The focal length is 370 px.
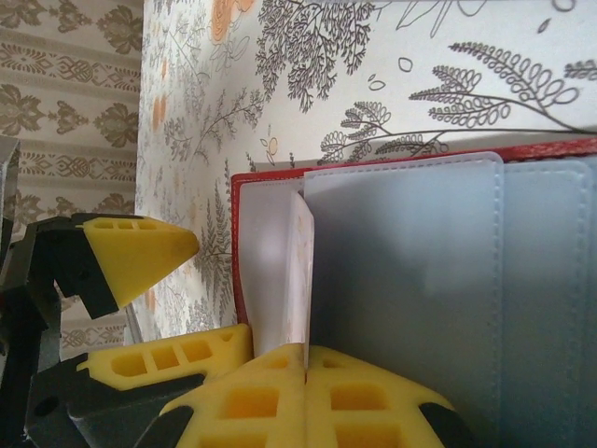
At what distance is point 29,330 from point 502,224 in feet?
0.584

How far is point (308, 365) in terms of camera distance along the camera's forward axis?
78 millimetres

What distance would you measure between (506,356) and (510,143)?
0.039 metres

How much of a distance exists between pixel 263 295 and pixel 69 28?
0.573 m

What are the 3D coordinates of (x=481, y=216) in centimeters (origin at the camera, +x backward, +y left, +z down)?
(-6.9, -3.5, -0.1)

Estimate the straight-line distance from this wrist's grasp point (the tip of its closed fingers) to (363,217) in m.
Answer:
0.041

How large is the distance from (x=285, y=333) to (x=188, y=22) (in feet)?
0.842

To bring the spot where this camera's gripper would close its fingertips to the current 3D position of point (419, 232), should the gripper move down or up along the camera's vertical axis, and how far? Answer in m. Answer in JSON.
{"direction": "up", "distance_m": 0.034}

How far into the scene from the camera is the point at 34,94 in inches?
19.97

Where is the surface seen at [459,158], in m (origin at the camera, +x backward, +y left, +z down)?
(-0.074, -0.032, -0.013)

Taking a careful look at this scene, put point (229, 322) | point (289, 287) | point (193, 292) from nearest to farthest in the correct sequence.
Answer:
1. point (289, 287)
2. point (229, 322)
3. point (193, 292)

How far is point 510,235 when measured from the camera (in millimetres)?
65

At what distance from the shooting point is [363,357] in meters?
0.098

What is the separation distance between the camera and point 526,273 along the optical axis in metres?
0.063

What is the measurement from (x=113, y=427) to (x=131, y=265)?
122 mm

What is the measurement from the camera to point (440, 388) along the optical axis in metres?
0.078

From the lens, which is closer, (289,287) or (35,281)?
(289,287)

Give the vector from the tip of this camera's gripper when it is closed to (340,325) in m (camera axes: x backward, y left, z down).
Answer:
(-0.013, -0.010, -0.006)

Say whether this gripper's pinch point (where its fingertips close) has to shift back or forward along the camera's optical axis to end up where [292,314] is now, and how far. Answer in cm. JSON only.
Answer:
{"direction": "forward", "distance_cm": 3.1}

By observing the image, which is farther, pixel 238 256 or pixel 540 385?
pixel 238 256

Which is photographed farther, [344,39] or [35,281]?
[35,281]

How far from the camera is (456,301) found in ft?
0.243

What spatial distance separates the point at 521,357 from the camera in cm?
6.4

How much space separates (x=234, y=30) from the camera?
19.1 cm

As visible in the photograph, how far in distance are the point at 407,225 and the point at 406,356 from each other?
31 millimetres

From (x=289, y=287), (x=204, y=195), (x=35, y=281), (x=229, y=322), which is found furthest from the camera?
(x=204, y=195)

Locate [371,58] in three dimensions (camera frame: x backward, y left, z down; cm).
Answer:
(-10.0, -1.9, -4.5)
